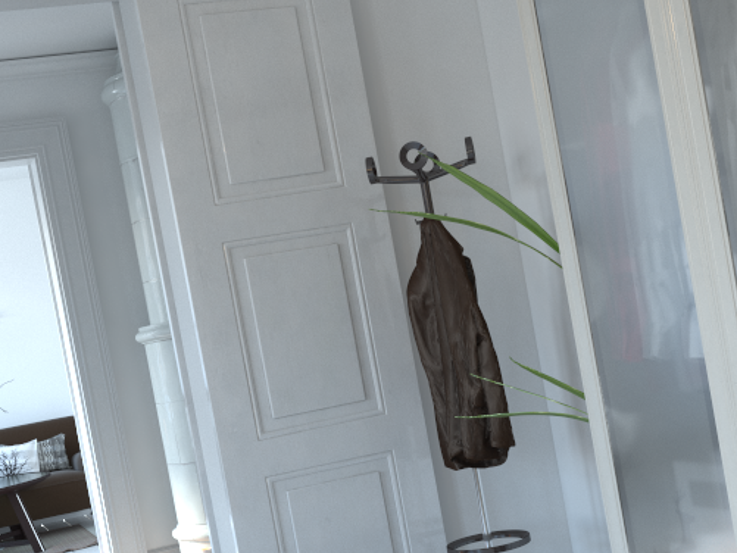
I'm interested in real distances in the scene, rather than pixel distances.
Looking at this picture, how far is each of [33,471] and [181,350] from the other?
617cm

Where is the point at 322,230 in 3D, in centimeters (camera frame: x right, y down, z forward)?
(-14, -14, 404)

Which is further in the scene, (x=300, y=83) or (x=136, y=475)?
(x=136, y=475)

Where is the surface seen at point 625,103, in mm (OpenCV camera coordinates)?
(960, -641, 4941)

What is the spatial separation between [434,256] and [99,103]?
368 centimetres

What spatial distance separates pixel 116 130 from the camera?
668cm

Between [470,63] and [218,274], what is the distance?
113cm

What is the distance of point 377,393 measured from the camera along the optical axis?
405cm

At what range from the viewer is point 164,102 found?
3.90 meters

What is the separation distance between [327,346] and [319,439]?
286 mm

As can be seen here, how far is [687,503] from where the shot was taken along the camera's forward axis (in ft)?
15.2

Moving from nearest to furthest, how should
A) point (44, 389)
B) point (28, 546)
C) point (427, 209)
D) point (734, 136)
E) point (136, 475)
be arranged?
point (427, 209)
point (734, 136)
point (136, 475)
point (28, 546)
point (44, 389)

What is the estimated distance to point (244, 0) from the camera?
13.2 feet

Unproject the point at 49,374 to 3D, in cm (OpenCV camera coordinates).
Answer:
(-262, 80, 1063)

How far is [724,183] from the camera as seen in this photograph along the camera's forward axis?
4.64m

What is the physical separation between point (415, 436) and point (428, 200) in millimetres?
751

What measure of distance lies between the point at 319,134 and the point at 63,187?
3.10 m

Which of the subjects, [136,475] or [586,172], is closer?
[586,172]

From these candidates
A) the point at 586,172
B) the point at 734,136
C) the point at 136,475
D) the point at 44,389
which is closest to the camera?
the point at 734,136

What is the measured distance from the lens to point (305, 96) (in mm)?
4056

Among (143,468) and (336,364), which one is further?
(143,468)

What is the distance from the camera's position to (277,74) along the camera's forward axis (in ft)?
13.2

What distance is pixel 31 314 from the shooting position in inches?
418
